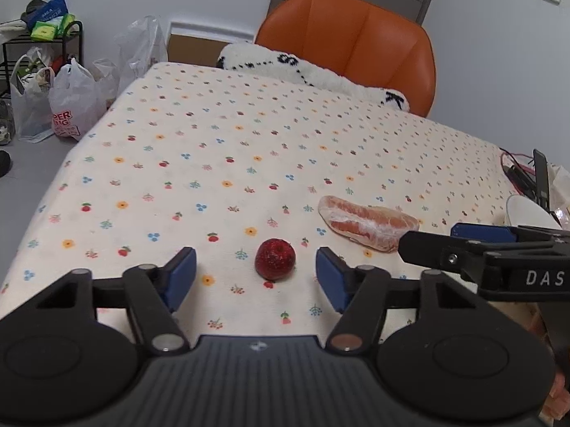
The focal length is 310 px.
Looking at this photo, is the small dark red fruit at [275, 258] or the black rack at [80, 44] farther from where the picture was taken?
black rack
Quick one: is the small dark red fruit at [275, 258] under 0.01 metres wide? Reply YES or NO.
NO
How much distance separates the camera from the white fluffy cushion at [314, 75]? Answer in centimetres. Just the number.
67.6
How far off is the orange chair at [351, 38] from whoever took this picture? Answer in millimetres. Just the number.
724
